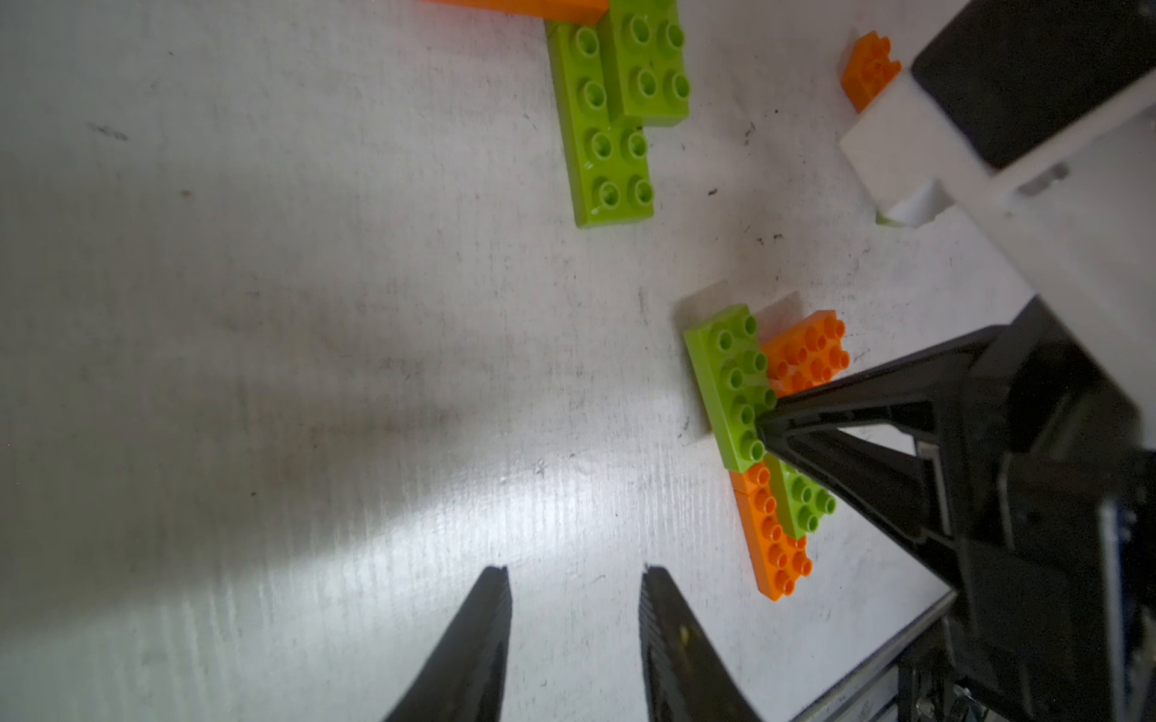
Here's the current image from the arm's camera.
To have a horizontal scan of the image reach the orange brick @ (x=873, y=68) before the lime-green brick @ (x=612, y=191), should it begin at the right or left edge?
Right.
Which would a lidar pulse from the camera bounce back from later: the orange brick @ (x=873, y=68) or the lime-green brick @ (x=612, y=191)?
The orange brick.
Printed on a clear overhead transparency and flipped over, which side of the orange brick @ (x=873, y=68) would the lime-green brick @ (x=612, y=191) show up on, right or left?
Right.
